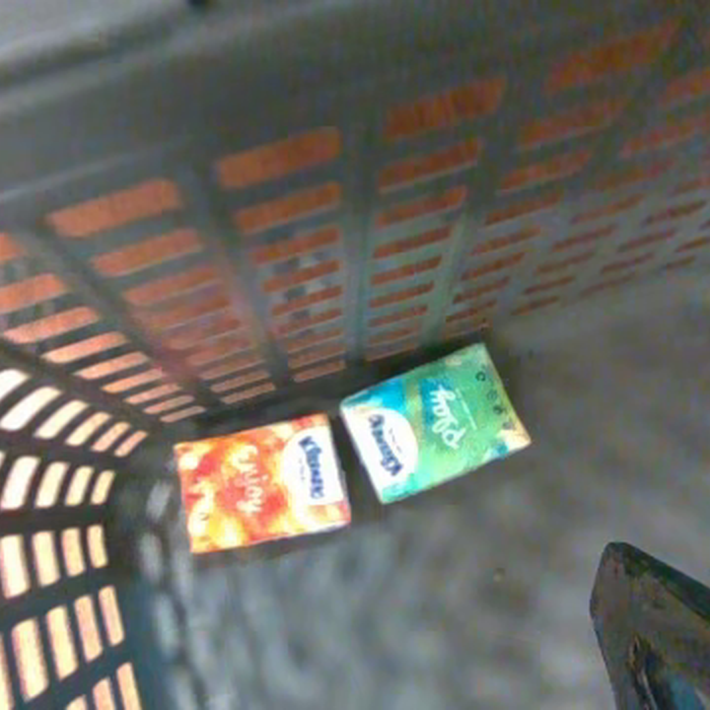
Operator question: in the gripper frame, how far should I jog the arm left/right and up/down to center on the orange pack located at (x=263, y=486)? left 0.012 metres, then down 0.113 metres
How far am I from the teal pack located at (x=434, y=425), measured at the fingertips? 0.211 metres
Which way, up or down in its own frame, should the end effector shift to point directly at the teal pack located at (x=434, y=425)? down
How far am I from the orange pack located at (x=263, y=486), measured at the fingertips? 0.205 metres
